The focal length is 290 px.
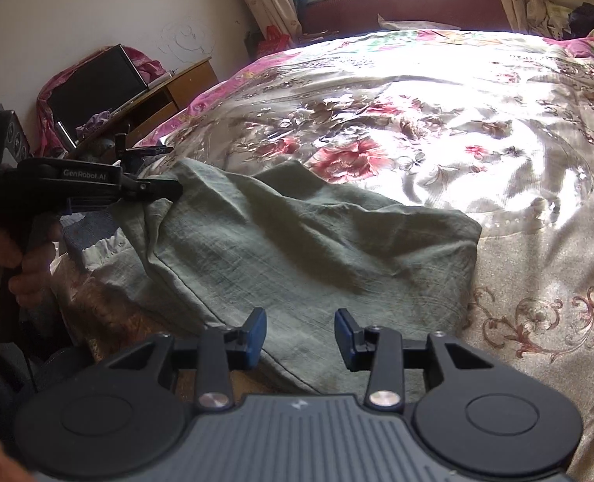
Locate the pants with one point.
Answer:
(303, 249)

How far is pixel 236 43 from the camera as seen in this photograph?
217.0cm

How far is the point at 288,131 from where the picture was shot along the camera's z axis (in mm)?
479

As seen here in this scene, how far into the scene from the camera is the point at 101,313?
0.991 feet

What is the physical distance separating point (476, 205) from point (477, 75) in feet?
1.393

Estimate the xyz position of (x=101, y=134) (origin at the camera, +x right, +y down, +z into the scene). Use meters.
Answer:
(-1.040, -0.572, 1.219)

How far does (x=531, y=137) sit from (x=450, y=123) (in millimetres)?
123

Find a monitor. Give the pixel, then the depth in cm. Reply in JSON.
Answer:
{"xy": [96, 86], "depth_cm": 127.4}

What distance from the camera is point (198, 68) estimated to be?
1.459m

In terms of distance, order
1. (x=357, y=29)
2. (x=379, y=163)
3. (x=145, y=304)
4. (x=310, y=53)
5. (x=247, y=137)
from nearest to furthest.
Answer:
(x=145, y=304), (x=379, y=163), (x=247, y=137), (x=310, y=53), (x=357, y=29)

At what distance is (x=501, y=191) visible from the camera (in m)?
0.239

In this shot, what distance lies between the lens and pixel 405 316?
16.5 centimetres

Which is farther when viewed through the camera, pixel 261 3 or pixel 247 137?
pixel 261 3

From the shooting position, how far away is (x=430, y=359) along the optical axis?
7.6 cm

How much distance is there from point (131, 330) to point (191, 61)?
235.1 cm

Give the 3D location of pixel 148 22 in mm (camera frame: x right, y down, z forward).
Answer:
(-1105, -1637, 1497)

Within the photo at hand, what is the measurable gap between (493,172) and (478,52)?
0.587 meters

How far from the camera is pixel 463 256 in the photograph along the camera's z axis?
171mm

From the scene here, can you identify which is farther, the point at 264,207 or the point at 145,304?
the point at 145,304
